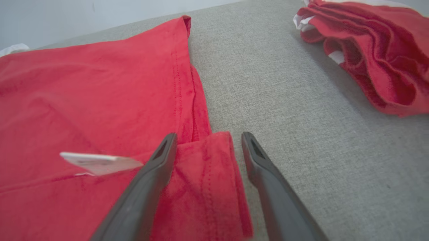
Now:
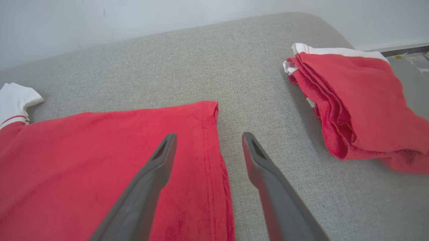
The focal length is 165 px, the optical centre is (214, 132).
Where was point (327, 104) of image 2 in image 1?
[368, 37]
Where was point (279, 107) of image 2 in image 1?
[296, 65]
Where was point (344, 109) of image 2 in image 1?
[397, 36]
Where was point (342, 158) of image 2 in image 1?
[408, 103]
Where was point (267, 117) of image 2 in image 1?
[283, 77]
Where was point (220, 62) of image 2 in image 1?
[216, 29]
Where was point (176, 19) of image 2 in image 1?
[169, 14]
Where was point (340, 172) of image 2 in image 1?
[399, 137]
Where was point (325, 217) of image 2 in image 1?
[396, 203]
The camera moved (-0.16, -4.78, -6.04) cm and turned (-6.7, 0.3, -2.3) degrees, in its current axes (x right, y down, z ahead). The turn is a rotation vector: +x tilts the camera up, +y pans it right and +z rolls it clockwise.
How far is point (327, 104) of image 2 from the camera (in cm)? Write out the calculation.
In image 1: (368, 37)
Lens distortion: too large to triangulate
Estimated depth ≈ 16.4 cm
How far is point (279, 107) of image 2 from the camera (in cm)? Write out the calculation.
In image 1: (296, 65)
Lens distortion: small
Corrected for the turn = (296, 65) rotated by (6.7, -0.3, 2.3) degrees = (303, 45)
Parallax in y = 45 − 107 = -62 px
Pixels from centre = 45 − 132 = -87 px
Depth = (focal length × move down − pixels from centre × move ahead) / parallax = (165 × (-4.78) − (-87) × (-6.04)) / (-62) = (-788.7 − 525.48) / (-62) = -1314.18 / (-62) = 21.2 cm
